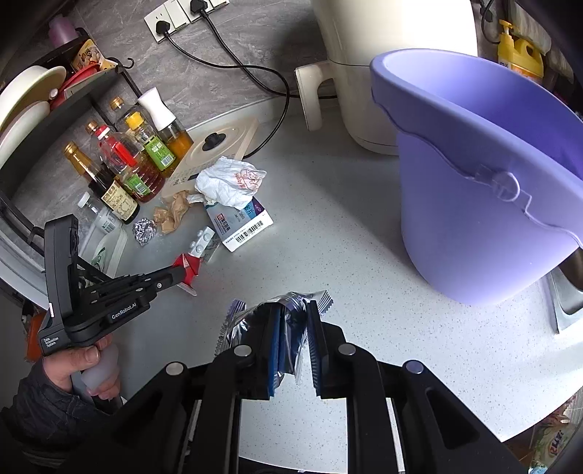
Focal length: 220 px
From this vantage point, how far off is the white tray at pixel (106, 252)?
Roughly 36.0 centimeters.
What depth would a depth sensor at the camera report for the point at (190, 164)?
Roughly 39.4 centimeters.
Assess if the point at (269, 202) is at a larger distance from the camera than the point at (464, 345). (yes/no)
Yes.
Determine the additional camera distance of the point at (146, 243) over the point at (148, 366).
Roughly 12.7 centimeters.
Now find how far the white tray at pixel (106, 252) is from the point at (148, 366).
Roughly 29.3 centimeters.
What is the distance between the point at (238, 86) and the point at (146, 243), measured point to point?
Roughly 37.7 centimeters.
